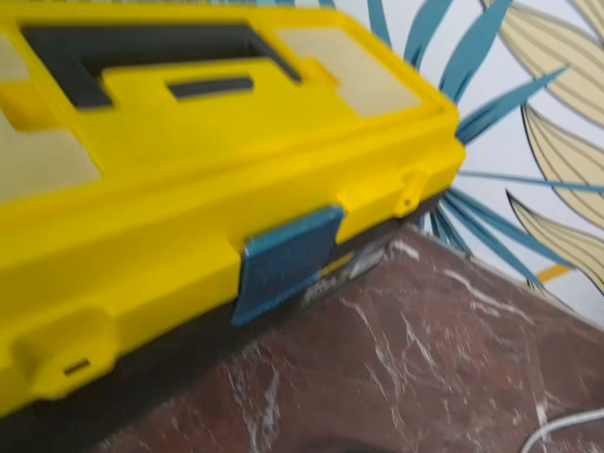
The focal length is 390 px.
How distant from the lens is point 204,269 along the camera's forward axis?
0.167 metres

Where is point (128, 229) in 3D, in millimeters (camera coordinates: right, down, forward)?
(-58, 2, 142)

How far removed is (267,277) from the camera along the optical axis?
20.3 cm

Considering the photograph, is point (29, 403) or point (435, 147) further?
point (435, 147)

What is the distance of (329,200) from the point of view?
0.703 ft

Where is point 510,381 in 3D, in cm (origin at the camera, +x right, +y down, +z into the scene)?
(20.9, 14.5, 35.7)

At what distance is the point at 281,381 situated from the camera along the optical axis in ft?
1.000

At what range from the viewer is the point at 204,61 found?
0.800 ft

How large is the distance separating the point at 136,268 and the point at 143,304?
0.50 inches

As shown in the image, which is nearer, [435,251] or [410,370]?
[410,370]

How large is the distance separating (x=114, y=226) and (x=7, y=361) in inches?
1.94

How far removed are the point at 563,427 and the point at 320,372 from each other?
0.246m

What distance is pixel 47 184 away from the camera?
0.481 feet

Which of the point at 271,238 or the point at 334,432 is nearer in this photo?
the point at 271,238

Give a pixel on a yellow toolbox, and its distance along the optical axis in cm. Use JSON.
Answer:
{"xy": [60, 172], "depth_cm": 15.2}

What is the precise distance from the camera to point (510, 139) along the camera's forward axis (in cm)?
41.0

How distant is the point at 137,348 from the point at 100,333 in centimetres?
2.0

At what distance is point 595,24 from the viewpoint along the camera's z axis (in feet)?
1.098
